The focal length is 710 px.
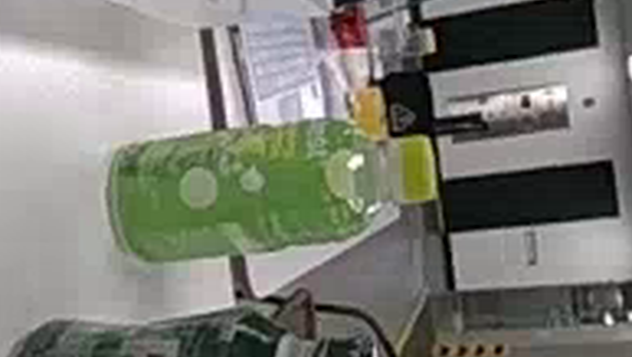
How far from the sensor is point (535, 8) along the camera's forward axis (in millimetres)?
7671

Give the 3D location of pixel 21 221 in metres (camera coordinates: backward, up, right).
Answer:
(-0.273, -0.017, -0.117)

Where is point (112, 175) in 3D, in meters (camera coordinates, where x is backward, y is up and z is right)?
(-0.340, 0.002, -0.099)

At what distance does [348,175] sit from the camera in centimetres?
32.0

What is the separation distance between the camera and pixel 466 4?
7764 mm

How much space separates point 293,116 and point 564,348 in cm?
403.8

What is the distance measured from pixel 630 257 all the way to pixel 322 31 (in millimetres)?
7145

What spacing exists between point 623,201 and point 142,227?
7879mm

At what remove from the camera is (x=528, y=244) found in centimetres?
772.5

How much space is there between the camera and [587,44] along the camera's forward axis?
24.835ft

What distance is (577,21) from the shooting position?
24.899 ft

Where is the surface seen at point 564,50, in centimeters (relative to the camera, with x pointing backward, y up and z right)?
(-762.7, 133.4, 258.0)

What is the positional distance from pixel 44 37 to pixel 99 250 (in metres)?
0.099

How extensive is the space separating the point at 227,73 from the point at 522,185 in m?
7.270

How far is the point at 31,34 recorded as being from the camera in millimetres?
297

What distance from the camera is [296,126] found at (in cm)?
33.4

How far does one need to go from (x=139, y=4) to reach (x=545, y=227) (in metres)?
7.749

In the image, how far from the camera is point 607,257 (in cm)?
755.9
